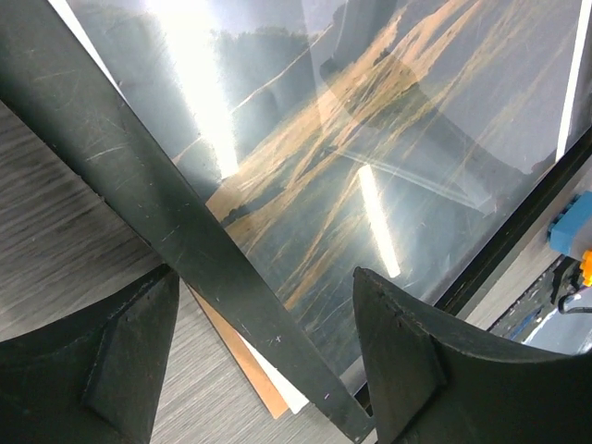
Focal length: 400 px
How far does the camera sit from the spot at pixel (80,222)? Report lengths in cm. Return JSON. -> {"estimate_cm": 12.4}
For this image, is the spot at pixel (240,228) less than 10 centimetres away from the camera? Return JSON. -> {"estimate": false}
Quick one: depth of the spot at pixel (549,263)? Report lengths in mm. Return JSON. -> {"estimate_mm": 479}
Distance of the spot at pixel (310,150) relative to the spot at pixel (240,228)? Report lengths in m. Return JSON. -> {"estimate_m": 0.044}
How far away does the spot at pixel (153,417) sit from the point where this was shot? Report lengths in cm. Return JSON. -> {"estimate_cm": 11.4}
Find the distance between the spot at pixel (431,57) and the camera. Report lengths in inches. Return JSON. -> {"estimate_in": 7.7}
